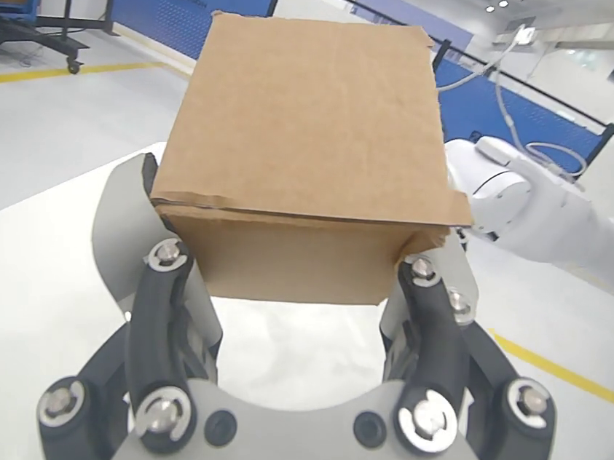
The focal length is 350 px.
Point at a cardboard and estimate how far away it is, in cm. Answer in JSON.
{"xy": [301, 172], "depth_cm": 9.2}
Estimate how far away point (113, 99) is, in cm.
227.1
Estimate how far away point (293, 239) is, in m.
0.093
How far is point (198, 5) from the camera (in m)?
3.076
